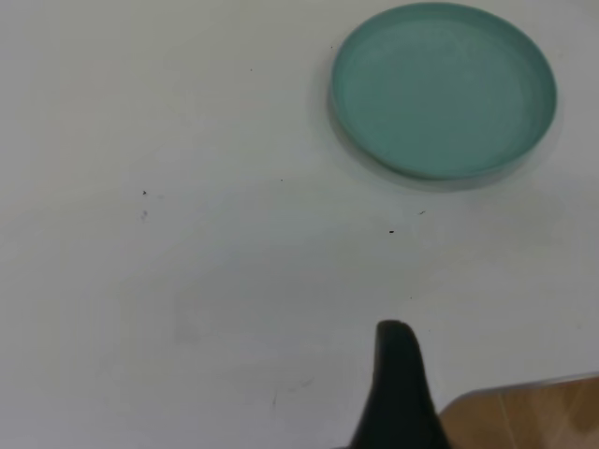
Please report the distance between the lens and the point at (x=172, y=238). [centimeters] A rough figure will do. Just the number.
48
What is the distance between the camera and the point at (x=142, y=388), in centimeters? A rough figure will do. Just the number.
42
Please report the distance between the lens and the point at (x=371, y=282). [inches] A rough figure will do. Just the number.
18
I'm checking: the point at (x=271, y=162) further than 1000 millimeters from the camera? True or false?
False.
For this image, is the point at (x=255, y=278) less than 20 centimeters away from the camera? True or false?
False.
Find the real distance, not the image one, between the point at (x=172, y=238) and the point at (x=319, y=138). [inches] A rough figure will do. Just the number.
6
